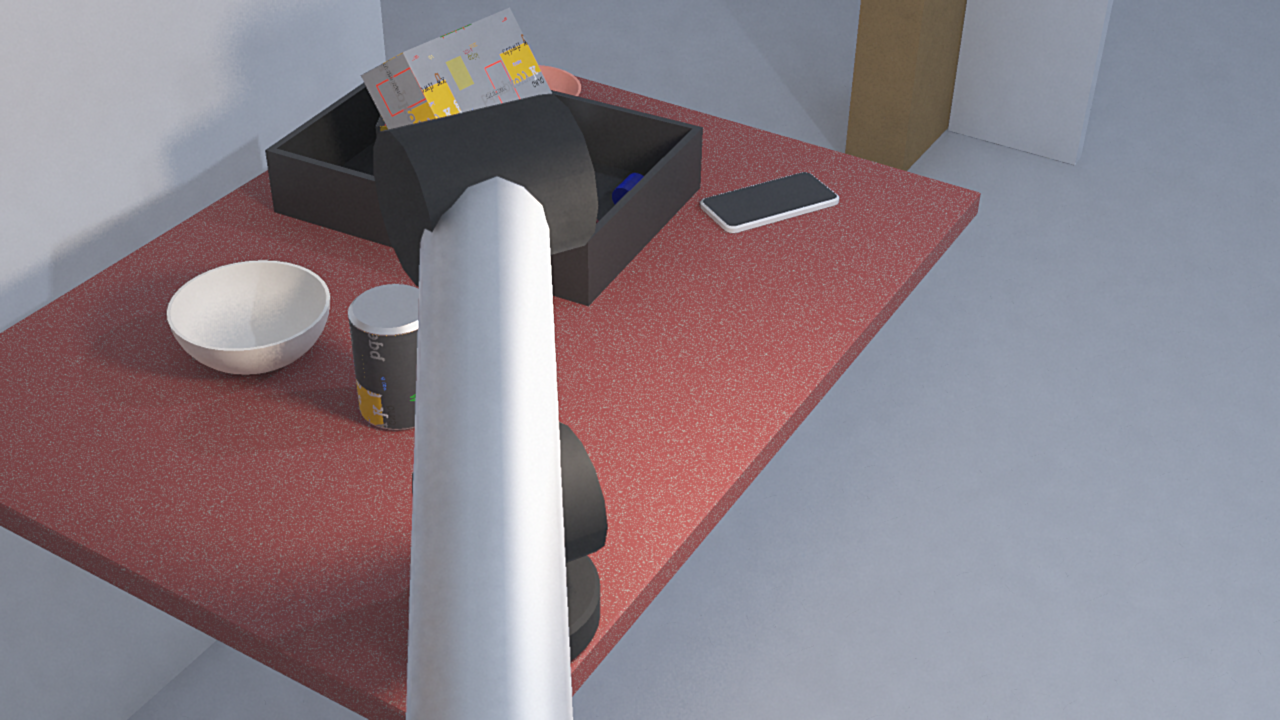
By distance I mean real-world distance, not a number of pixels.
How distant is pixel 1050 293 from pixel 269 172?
5.731 ft

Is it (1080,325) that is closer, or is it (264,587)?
(264,587)

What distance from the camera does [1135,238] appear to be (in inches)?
121.37

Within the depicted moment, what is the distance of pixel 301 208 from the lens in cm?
162.6

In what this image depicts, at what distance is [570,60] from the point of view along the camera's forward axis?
3.699 meters

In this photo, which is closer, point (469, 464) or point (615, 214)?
point (469, 464)

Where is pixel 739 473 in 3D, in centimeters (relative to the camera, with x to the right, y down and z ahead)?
(8.5, 9.7, 131.7)

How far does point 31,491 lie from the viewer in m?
1.285

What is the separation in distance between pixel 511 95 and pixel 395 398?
0.449 metres

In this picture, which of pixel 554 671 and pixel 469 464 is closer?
pixel 554 671

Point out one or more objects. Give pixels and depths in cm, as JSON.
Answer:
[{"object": "can", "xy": [386, 354], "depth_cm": 130.2}, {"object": "phone", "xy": [768, 202], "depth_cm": 166.2}]

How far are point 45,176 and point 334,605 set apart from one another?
2.380 feet

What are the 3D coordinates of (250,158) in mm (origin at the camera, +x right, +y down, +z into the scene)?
(-484, -250, 1923)

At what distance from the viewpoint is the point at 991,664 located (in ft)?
7.112

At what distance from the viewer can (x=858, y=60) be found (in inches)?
124.90

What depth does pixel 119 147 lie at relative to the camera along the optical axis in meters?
1.730

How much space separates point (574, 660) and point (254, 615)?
0.248 m

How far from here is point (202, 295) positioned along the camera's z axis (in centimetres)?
145.5
